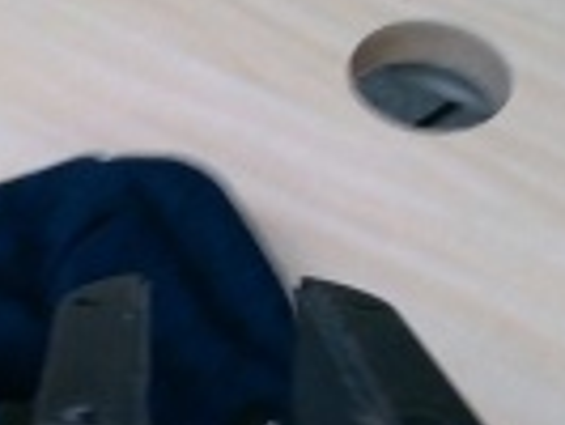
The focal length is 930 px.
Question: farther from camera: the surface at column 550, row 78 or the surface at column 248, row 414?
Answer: surface at column 550, row 78

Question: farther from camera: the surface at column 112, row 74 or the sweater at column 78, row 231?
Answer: surface at column 112, row 74

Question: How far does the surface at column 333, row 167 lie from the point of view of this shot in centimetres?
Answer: 28

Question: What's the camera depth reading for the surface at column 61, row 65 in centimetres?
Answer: 30

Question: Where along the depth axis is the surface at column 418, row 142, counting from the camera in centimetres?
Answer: 29

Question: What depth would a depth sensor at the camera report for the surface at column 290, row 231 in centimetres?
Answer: 26

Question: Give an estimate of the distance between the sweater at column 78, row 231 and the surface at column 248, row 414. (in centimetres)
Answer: 7

